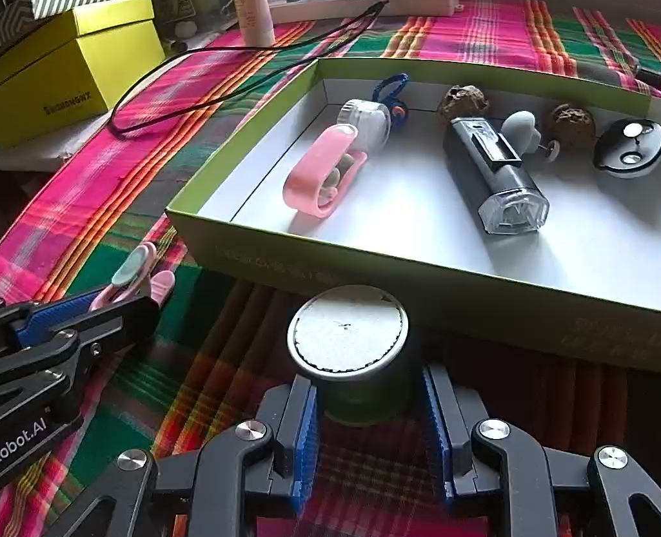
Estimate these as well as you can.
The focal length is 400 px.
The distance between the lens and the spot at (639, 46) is 26.8 centimetres.
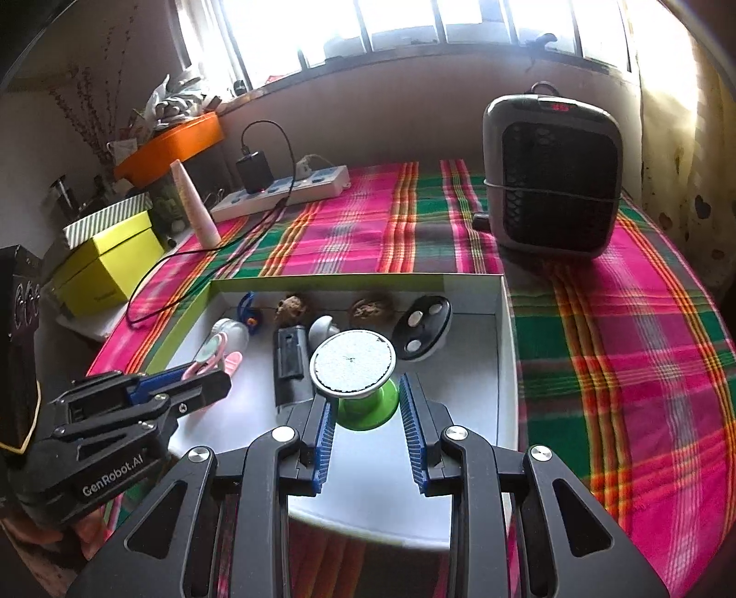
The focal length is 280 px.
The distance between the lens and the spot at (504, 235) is 20.6 centimetres.
